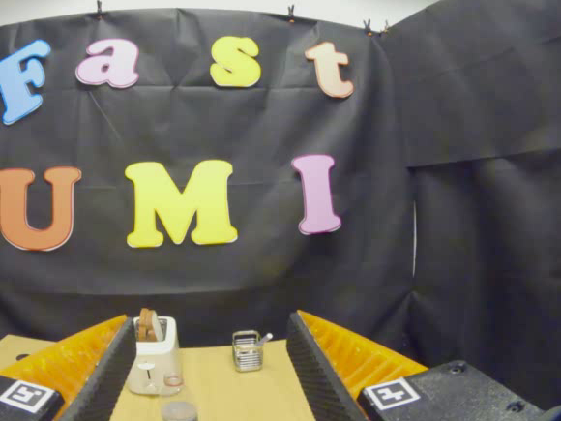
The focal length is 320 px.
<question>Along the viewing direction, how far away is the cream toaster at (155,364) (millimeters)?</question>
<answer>547 mm</answer>
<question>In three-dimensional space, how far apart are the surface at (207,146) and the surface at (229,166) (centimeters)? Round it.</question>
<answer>11 cm</answer>
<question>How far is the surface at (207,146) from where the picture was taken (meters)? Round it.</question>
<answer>0.98 m</answer>
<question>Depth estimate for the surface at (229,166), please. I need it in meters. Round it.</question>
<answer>0.99 m</answer>
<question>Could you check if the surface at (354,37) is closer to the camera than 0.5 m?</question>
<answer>No</answer>
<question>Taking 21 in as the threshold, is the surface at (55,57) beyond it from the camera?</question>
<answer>Yes</answer>
